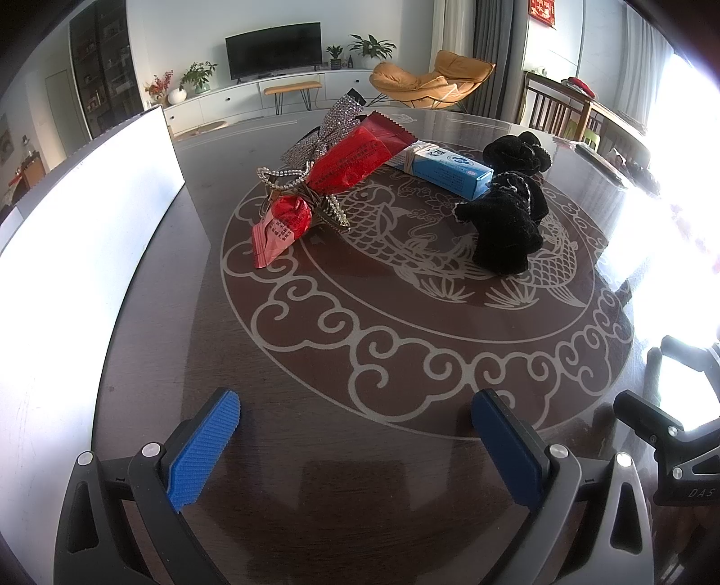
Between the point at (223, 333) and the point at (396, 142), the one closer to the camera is the point at (396, 142).
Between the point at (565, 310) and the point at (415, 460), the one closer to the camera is the point at (415, 460).
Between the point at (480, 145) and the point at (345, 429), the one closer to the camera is the point at (345, 429).
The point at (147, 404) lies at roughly 12.0 centimeters from the camera.
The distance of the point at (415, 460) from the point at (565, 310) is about 14.6 centimeters.
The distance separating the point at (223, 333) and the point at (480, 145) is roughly 41.1 centimeters.
